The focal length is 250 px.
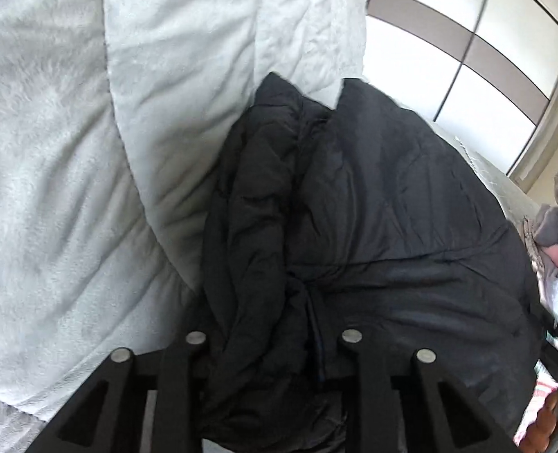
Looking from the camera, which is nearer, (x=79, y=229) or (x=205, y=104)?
(x=79, y=229)

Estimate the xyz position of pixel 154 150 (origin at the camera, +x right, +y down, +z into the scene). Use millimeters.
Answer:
(-79, -49, 142)

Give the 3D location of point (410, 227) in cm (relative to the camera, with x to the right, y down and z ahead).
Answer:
(8.6, 0.0, 14.9)

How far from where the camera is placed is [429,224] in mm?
151

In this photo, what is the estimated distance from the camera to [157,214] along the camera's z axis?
0.509 feet

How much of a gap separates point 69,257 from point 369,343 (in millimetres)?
144

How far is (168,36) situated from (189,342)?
0.17 meters

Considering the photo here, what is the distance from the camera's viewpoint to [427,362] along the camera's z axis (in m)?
0.06

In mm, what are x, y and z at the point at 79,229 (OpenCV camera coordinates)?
(-105, 1, 103)

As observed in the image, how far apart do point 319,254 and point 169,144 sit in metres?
0.12

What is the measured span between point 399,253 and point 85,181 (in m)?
0.18

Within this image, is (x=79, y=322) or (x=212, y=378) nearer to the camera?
(x=212, y=378)

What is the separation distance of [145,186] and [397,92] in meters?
1.95

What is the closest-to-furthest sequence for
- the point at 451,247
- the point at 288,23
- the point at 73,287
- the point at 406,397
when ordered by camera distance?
1. the point at 406,397
2. the point at 73,287
3. the point at 451,247
4. the point at 288,23

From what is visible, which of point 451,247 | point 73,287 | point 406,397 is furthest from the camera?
point 451,247

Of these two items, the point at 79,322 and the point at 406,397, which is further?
the point at 79,322

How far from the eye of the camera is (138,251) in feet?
0.47

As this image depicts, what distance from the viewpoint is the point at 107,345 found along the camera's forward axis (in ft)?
0.40

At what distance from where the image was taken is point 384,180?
0.16 metres

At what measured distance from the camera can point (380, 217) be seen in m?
0.15

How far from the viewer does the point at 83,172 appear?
0.10m

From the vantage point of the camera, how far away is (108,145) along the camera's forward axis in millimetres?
110

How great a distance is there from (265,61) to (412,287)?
259 millimetres
